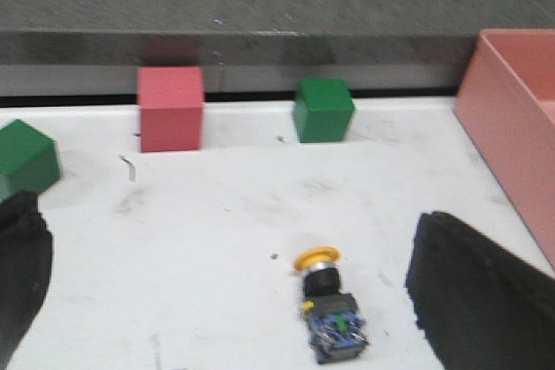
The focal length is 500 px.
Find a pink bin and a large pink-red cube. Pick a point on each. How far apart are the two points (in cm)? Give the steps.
Pink bin: pixel (514, 94), depth ≈ 47.0 cm
Large pink-red cube: pixel (172, 96), depth ≈ 46.0 cm
Offset in the image plane ≈ 31.6 cm
Depth offset = 47.0 - 46.0 = 1.0 cm
Straight-line distance = √(offset in the image plane² + depth offset²) = √(31.6² + 1.0²) = 31.6 cm
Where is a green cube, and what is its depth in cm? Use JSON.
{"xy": [16, 160], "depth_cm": 40.2}
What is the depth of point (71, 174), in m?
0.46
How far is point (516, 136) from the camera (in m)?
0.47
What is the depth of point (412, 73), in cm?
56.3
